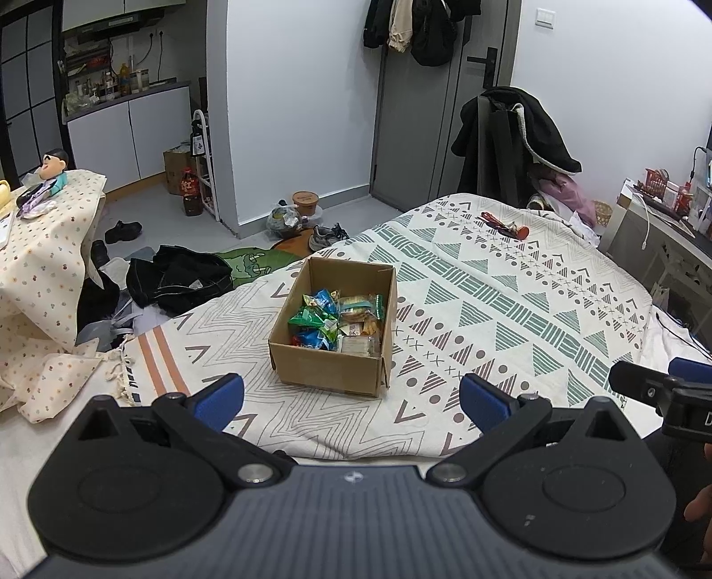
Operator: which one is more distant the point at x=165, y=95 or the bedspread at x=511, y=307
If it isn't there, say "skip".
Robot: The point at x=165, y=95.
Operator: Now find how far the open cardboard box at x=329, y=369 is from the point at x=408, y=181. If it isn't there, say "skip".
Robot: 165.5 cm.
